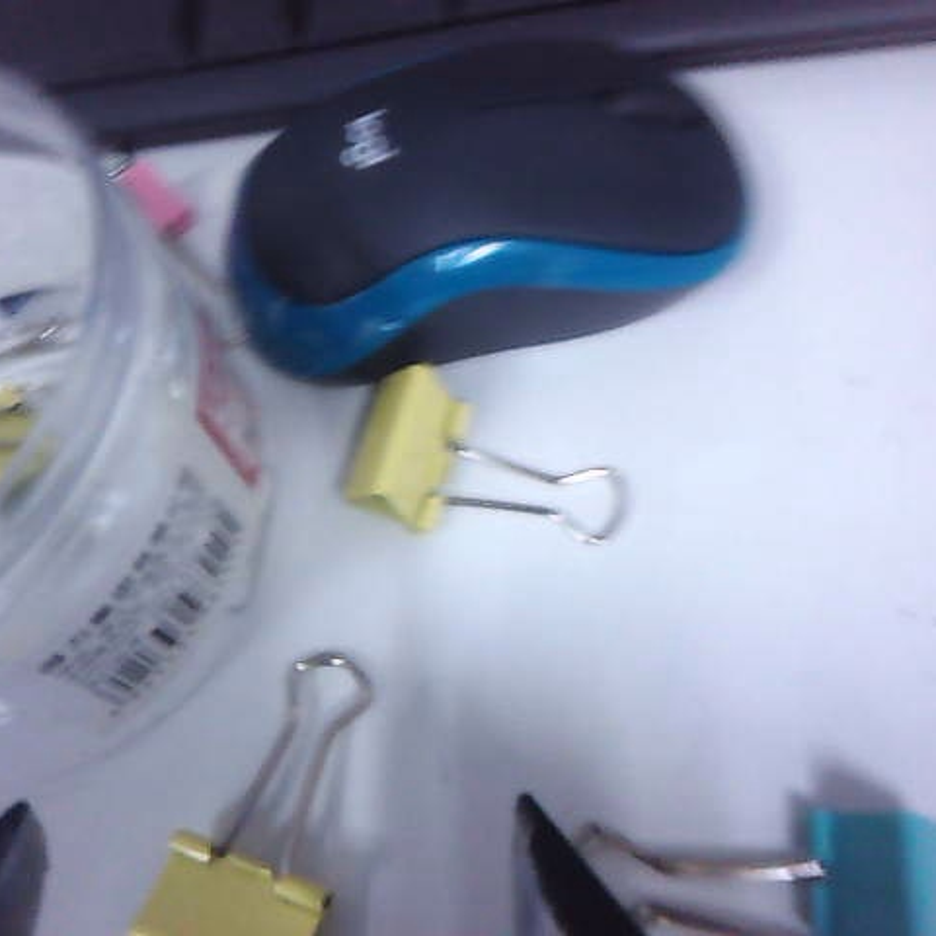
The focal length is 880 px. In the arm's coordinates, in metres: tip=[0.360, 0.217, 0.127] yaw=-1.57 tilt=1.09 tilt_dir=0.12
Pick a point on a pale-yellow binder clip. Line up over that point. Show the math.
Pale-yellow binder clip: pixel (414, 439)
Where the gripper would land: (380, 866)
Gap right in the image ≈ 0.009 m
Gap up in the image ≈ 0.065 m
Image right, in the arm's axes = (cos(yaw), sin(yaw)) = (cos(-1.57), sin(-1.57)) = (0.001, -1.000)
Image up, in the arm's axes = (-sin(yaw), cos(yaw)) = (1.000, 0.001)
Move = gap right × image right + gap up × image up = 0.009 × (0.001, -1.000) + 0.065 × (1.000, 0.001) = (0.065, -0.009) m
New position = tip + move = (0.360, 0.217) + (0.065, -0.009) = (0.425, 0.208) m
Distance to move = √(0.065² + (-0.009)²) = 0.066 m
Already lined up (within 0.02 m)? 0.066 ≥ 0.02, so no
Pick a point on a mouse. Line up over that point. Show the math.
Mouse: pixel (486, 199)
Where the gripper would land: (380, 866)
Gap right in the image ≈ 0.025 m
Gap up in the image ≈ 0.095 m
Image right, in the arm's axes = (cos(yaw), sin(yaw)) = (cos(-1.57), sin(-1.57)) = (0.001, -1.000)
Image up, in the arm's axes = (-sin(yaw), cos(yaw)) = (1.000, 0.001)
Move = gap right × image right + gap up × image up = 0.025 × (0.001, -1.000) + 0.095 × (1.000, 0.001) = (0.095, -0.025) m
New position = tip + move = (0.360, 0.217) + (0.095, -0.025) = (0.455, 0.192) m
Distance to move = √(0.095² + (-0.025)²) = 0.098 m
Already lined up (within 0.02 m)? 0.098 ≥ 0.02, so no
